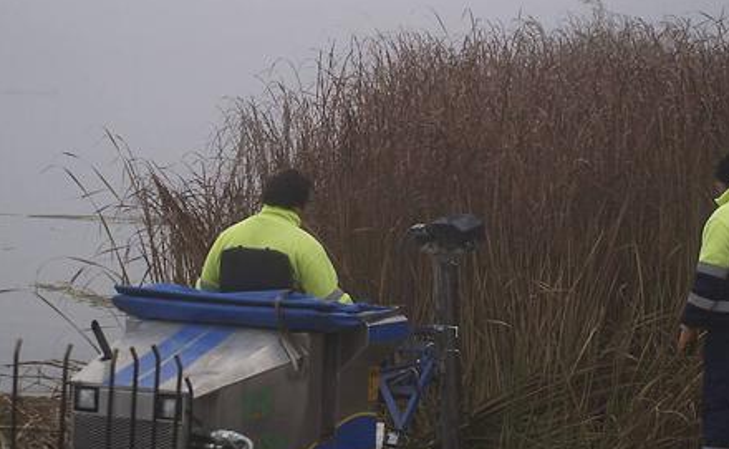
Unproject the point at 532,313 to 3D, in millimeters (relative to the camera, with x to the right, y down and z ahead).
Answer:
(817, 434, 7676)

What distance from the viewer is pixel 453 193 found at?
8.40 meters

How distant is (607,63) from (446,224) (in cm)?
288

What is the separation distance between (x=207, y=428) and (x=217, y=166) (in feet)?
13.9

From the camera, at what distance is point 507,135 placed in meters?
8.56

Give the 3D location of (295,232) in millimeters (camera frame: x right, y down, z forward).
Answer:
(-279, 34, 6433)

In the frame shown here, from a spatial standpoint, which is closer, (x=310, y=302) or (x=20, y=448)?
(x=310, y=302)

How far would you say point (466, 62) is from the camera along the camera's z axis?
31.8 feet

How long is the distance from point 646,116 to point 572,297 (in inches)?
59.6

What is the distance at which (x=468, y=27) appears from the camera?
1066cm

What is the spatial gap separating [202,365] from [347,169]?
330cm

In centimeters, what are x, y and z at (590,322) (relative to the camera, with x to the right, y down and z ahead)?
(110, 48, 772)

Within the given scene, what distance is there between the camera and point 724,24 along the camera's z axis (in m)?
10.2

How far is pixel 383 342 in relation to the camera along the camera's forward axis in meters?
6.25

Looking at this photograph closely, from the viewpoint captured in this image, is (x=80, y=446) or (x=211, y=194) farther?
(x=211, y=194)

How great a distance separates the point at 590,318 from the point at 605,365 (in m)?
0.24

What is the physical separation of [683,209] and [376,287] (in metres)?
1.63

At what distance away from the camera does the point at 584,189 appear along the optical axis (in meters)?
8.27

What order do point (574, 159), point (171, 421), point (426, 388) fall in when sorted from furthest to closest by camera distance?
point (574, 159), point (426, 388), point (171, 421)

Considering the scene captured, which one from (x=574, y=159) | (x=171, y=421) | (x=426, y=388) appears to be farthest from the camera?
(x=574, y=159)

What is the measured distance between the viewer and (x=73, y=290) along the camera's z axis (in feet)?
32.0

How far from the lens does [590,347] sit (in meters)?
7.70

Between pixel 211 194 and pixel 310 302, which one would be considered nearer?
pixel 310 302
